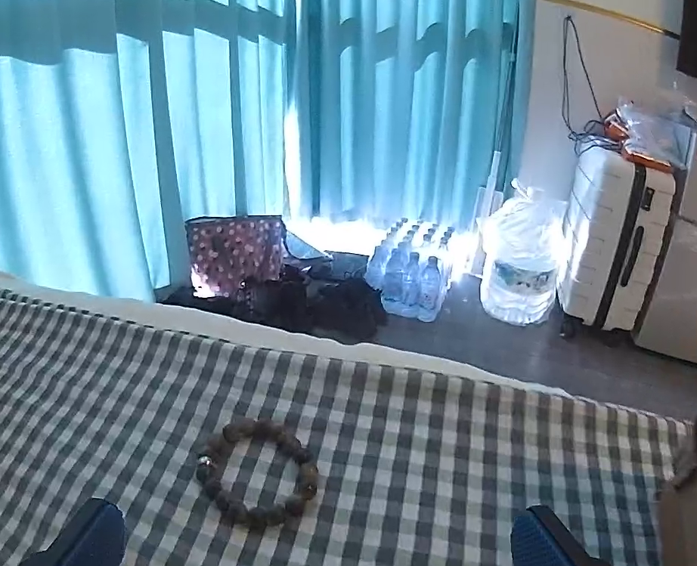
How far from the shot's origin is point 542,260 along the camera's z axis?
1.439m

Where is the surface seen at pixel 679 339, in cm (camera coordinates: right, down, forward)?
(119.2, 14.0, 136.6)

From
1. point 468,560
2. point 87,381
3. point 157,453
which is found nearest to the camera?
point 468,560

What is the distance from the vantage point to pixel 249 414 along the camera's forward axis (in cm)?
29.9

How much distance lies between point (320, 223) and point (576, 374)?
1250 millimetres

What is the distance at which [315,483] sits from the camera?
25.1 cm

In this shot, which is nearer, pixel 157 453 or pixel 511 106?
pixel 157 453

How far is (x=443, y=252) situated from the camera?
151.9 cm

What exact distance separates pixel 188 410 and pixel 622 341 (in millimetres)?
1620

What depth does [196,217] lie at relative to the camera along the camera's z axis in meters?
1.568

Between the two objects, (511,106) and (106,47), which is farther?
(511,106)

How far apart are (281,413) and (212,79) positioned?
1.393 metres

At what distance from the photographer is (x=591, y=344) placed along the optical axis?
1.471m

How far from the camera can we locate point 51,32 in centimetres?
71.2

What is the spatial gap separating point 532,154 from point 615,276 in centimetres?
58.0

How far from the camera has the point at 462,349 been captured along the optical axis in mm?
1401

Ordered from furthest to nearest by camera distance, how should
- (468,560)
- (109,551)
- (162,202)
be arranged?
(162,202) → (468,560) → (109,551)

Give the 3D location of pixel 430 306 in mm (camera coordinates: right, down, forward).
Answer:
(270, 73, 1527)

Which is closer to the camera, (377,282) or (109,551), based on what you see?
(109,551)

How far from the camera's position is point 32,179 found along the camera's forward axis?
779 millimetres

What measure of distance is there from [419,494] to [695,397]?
1.526m

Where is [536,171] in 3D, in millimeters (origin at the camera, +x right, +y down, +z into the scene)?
(724, -454, 1690)

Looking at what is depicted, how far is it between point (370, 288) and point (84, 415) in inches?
49.50
